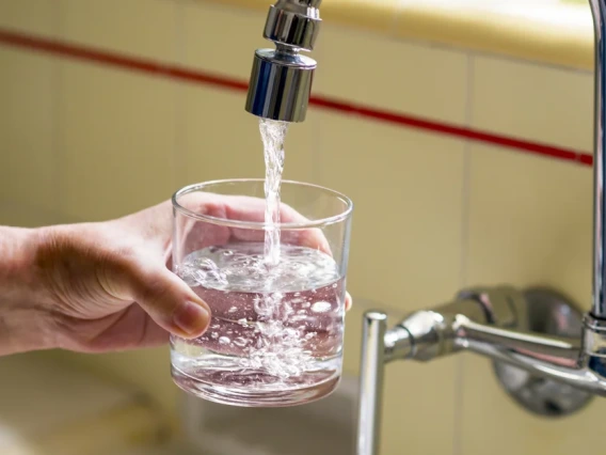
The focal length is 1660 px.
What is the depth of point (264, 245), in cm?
74.4
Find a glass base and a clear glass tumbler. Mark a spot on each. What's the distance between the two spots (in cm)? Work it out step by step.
Glass base: pixel (252, 393), depth ≈ 74.6 cm
Clear glass tumbler: pixel (262, 293), depth ≈ 73.0 cm
Offset in the image plane ≈ 4.6 cm
Depth offset = 74.6 - 73.0 = 1.6 cm
Distance = √(offset in the image plane² + depth offset²) = √(4.6² + 1.6²) = 4.9 cm
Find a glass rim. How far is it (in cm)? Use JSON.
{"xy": [262, 223], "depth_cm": 72.3}
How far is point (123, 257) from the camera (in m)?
0.816
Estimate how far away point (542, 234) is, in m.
0.992
